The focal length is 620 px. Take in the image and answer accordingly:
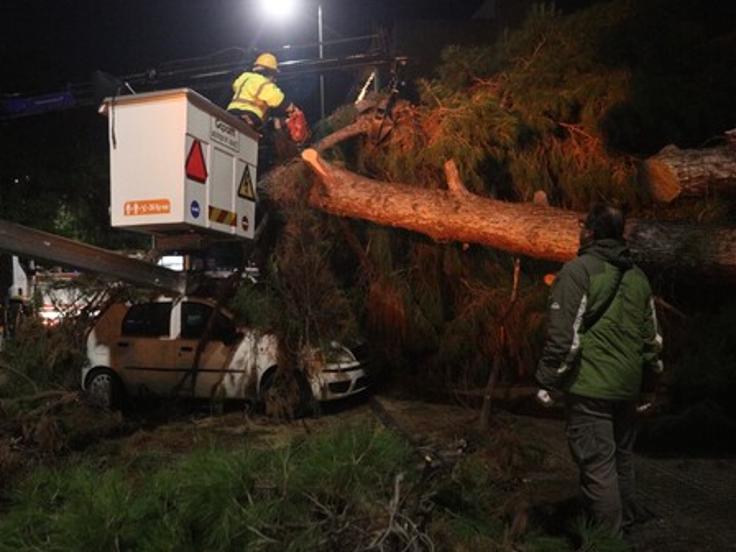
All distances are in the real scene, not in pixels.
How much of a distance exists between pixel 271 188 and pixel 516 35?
3071mm

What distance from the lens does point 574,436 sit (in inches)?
121

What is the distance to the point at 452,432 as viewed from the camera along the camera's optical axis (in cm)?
512

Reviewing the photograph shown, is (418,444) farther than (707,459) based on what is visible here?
No

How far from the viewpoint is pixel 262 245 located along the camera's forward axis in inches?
270

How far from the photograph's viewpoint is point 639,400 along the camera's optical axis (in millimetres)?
3213

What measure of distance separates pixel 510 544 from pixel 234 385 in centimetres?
456

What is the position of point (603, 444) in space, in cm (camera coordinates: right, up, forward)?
(109, -78, 298)

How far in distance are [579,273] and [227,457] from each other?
6.14 feet

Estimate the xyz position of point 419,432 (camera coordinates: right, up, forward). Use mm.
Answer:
(451, -1377, 5569)

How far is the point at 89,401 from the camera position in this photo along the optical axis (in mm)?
5428

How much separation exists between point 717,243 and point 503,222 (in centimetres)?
157

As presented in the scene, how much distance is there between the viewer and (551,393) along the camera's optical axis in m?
3.26

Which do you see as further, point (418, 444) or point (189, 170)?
point (189, 170)

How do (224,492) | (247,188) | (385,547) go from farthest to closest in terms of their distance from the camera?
(247,188) → (224,492) → (385,547)

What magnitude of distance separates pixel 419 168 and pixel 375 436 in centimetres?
392

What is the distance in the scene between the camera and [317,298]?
20.8ft

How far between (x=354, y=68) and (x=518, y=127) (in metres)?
2.68

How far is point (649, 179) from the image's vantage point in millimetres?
5242

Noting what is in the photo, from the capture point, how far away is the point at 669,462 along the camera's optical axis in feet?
15.3

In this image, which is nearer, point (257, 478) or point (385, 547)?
point (385, 547)

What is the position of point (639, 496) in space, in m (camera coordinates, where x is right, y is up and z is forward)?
(1.64, -1.33, 3.90)

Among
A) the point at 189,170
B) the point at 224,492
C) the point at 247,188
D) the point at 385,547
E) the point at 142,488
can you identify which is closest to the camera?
the point at 385,547
